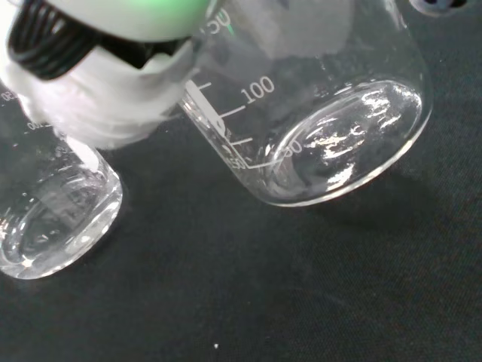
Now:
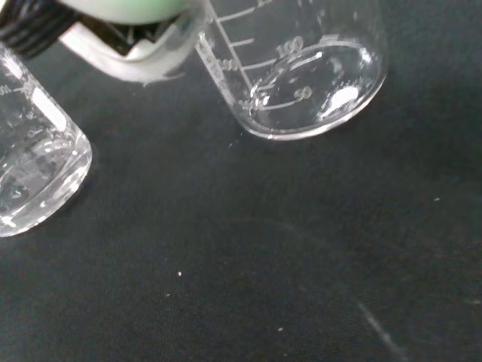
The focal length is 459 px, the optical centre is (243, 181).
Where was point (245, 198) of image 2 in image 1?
[289, 262]
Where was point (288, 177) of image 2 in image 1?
[338, 242]
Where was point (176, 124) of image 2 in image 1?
[212, 168]
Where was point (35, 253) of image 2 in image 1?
[58, 302]
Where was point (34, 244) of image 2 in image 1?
[57, 291]
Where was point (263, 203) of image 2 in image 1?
[310, 269]
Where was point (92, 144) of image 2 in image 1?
[123, 184]
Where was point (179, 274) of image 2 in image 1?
[215, 345]
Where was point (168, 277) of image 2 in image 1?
[203, 349]
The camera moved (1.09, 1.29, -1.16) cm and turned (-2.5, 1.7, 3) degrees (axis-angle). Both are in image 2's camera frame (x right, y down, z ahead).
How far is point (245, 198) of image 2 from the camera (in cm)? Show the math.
Same point in image 1: (289, 262)
Lens distortion: small
Corrected for the turn = (289, 262) rotated by (2.5, -1.7, -3) degrees = (279, 239)
Shift in y = 239 - 198 = 41 px
Pixels from centre = 239 - 181 = 58 px
Depth = (focal length · move down - pixels from centre · move ahead) / shift = (459 · 1.29 - 58 · (-1.16)) / 41 = (592.11 - (-67.28)) / 41 = 659.39 / 41 = 16.1 cm
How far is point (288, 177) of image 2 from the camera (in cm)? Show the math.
Same point in image 1: (338, 242)
Lens distortion: small
Corrected for the turn = (338, 242) rotated by (2.5, -1.7, -3) degrees = (326, 217)
Shift in y = 217 - 177 = 40 px
Pixels from centre = 217 - 181 = 36 px
Depth = (focal length · move down - pixels from centre · move ahead) / shift = (459 · 1.29 - 36 · (-1.16)) / 40 = (592.11 - (-41.76)) / 40 = 633.87 / 40 = 15.8 cm
